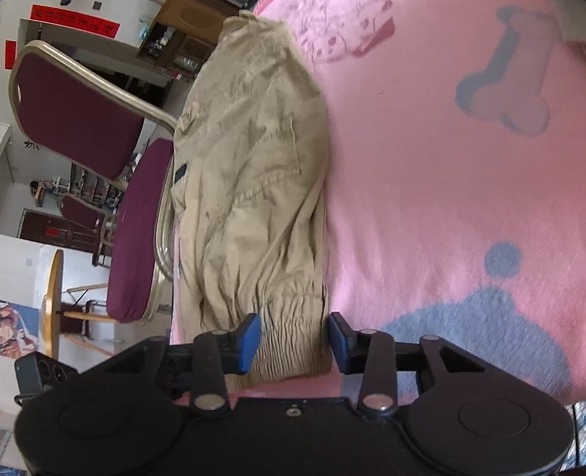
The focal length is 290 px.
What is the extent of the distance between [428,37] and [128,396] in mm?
248

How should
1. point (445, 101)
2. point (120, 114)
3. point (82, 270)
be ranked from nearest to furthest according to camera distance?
point (445, 101) < point (120, 114) < point (82, 270)

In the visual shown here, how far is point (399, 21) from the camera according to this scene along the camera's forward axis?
0.571 feet

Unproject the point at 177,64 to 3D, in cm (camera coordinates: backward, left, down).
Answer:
(-200.6, 99.1, -151.1)

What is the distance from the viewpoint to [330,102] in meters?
0.214

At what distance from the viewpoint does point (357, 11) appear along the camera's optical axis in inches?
8.49

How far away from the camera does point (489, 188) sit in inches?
4.44

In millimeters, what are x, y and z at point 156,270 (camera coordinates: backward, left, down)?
(-448, 232, 53)

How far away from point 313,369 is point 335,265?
0.205 ft

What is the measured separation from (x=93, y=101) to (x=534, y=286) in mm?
745

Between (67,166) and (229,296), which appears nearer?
(229,296)

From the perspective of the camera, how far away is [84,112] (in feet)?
1.632

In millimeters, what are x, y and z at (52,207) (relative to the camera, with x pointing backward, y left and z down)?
(-3790, 4304, -616)

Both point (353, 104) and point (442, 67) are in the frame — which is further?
point (353, 104)

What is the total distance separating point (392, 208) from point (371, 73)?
114mm

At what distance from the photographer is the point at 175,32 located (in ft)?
5.500

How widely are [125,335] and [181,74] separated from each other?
252.7 centimetres

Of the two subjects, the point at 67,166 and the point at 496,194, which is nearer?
the point at 496,194

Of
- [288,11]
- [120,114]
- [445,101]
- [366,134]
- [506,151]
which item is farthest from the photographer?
[120,114]

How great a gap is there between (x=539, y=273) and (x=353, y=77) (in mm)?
190

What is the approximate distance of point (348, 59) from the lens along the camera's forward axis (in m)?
0.210

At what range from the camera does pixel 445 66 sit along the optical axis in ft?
0.459

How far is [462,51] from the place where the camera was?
131mm
